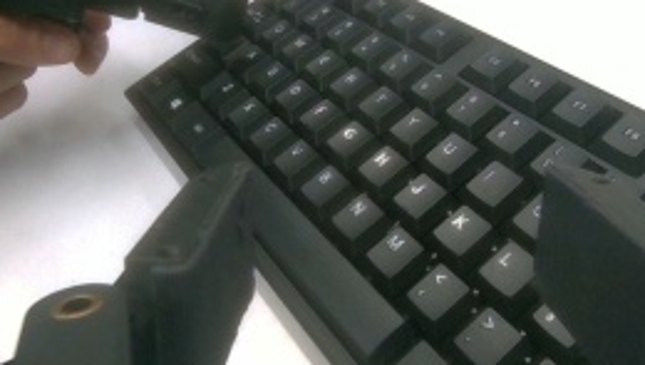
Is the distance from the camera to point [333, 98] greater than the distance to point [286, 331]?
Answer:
yes
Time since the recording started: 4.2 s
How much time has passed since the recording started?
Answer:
4.2 seconds have passed since the recording started.
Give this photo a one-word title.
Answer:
Keyboard
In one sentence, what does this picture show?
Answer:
It shows a close view of a black keyboard on a white surface, with dark gripper jaws in the foreground and a person's fingers at the upper left.
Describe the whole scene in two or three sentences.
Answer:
A black keyboard with pale lettering lies at an angle on a white surface. Dark gripper jaws reach in from the lower left and the right. At the upper left, part of a hand is visible next to a dark object.
